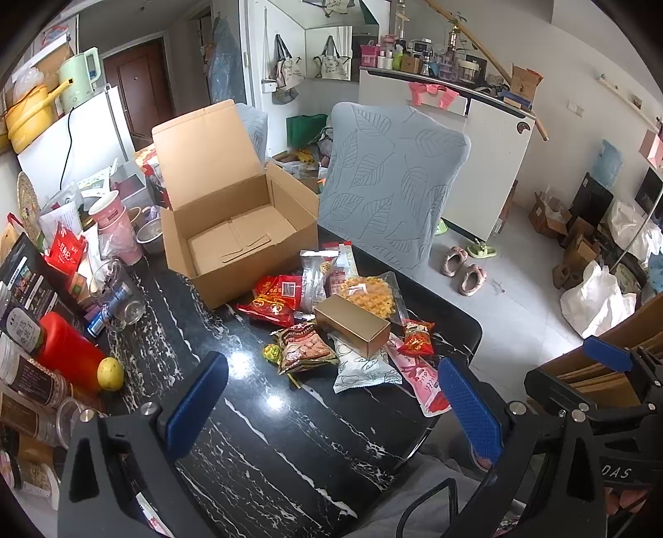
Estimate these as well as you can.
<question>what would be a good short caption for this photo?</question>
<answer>snacks on a cluttered dining table</answer>
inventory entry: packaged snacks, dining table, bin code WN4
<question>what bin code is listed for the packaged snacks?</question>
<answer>the bin code listed for the packaged snacks is WN4.</answer>
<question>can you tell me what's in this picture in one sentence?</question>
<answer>a robot's grippers reach over a black marbled table with a cardboard box, a pile of packaged snacks and lots of jars and bottles, in a cluttered home with a patterned chair behind it.</answer>
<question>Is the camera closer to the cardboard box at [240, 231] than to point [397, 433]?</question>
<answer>Nope</answer>
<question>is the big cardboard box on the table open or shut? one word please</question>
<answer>open</answer>
